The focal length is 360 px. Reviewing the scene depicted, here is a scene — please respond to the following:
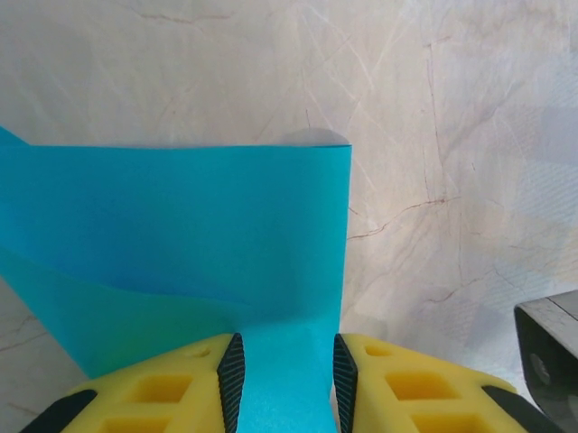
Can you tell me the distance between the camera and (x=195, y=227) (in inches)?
2.89

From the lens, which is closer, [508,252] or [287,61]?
[287,61]

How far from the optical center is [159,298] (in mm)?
74

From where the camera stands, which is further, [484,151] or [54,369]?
[484,151]

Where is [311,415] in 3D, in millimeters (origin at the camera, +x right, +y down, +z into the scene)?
(9, 68, 120)

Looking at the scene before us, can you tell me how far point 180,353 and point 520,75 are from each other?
170mm

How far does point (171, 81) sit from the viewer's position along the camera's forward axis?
0.217 ft

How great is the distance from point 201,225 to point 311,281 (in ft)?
0.13

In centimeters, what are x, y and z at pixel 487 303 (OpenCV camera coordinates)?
(11.6, 4.9, 20.1)

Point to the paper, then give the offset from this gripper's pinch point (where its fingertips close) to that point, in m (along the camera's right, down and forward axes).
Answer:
(181, 225), offset (-0.022, -0.033, -0.021)

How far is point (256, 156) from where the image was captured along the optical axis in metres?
0.08

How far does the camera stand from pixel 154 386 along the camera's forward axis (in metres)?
0.07

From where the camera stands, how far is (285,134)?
0.09 m

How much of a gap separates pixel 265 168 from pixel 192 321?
38 mm

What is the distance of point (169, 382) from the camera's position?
70 mm

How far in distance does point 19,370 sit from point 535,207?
0.802 feet

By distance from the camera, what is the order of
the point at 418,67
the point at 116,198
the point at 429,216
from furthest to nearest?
the point at 429,216
the point at 418,67
the point at 116,198

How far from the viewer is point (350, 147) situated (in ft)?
0.32
